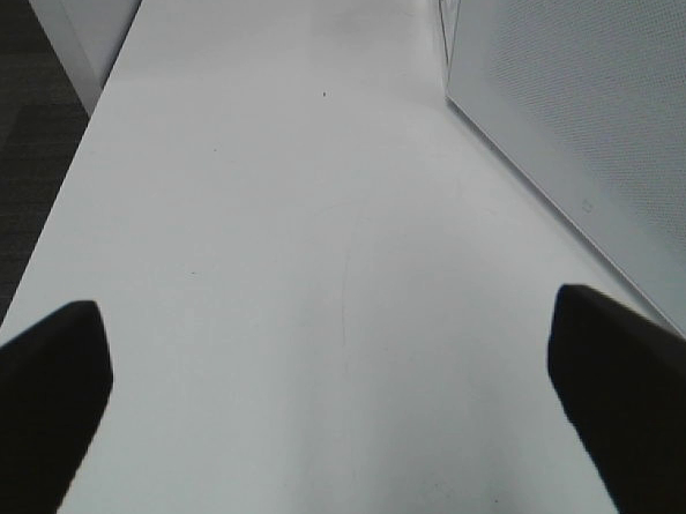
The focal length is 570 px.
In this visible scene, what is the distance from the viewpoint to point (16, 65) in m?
1.802

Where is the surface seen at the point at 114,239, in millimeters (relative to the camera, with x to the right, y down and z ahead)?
(-185, -14, 460)

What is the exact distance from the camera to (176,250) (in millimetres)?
451

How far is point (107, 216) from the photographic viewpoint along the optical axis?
474 millimetres

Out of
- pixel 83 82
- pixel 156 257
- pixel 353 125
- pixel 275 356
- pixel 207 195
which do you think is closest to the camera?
pixel 275 356

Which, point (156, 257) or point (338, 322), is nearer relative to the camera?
point (338, 322)

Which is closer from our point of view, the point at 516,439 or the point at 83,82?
the point at 516,439

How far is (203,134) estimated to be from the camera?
527mm

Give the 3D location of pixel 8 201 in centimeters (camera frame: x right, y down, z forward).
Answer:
(-86.8, -14.4, 147.0)

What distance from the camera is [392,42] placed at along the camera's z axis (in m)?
0.597

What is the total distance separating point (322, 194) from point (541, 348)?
0.679ft

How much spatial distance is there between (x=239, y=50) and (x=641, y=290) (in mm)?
446

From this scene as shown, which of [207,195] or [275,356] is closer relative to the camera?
[275,356]

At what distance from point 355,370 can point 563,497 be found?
0.462 ft

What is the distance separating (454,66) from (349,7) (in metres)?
0.206

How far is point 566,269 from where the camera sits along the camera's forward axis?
42.6cm

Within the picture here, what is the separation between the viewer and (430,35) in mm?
600

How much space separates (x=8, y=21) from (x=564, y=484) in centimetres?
227.6

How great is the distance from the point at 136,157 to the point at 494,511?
15.82 inches

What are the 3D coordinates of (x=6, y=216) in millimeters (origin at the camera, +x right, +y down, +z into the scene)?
(-857, -103, 1442)

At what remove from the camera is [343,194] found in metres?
0.477

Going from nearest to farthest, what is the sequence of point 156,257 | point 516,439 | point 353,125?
point 516,439 → point 156,257 → point 353,125

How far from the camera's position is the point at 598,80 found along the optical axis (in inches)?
13.94
